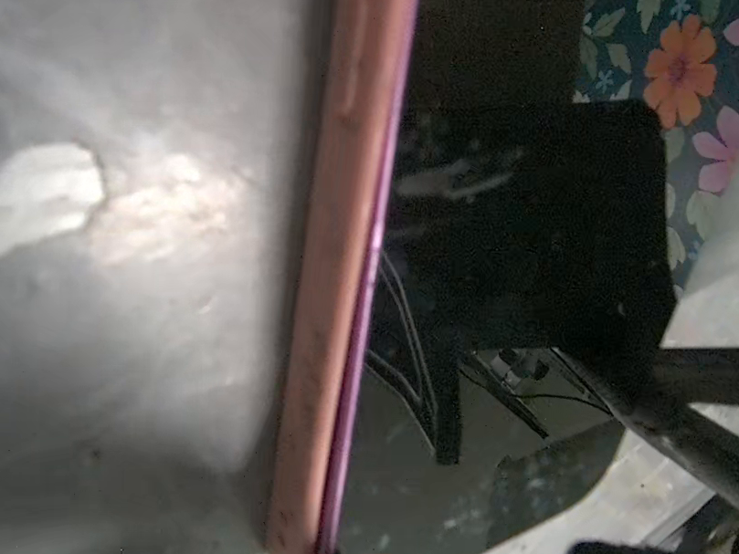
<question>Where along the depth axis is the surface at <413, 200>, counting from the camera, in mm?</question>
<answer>Around 80 millimeters</answer>
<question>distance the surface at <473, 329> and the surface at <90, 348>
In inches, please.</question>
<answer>Around 2.2 inches</answer>
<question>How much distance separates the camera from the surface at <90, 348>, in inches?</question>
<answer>Around 2.5 inches</answer>
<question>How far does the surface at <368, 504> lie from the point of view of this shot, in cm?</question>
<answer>Around 10.4 centimeters</answer>
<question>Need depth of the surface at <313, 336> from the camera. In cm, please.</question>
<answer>Around 7.8 centimeters</answer>
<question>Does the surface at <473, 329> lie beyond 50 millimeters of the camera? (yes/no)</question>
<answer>Yes</answer>
